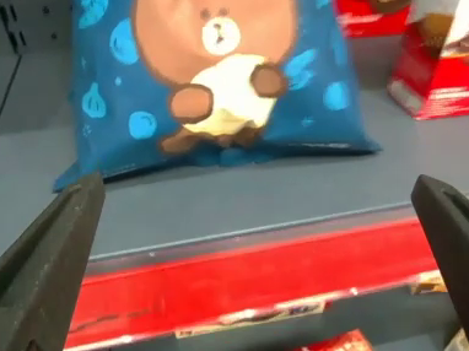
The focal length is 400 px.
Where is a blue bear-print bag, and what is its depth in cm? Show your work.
Location: (216, 80)
Endpoints: (74, 82), (346, 51)
Apparent size = sqrt((346 - 74)^2 + (82 - 51)^2) = 274 px
Actual size ≈ 16.6 cm
Depth = focal length * actual size / apparent size = 400 * 16.6 / 274 = 24.2 cm
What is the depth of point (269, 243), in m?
0.23
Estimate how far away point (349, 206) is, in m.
0.24
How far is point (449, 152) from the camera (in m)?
0.28
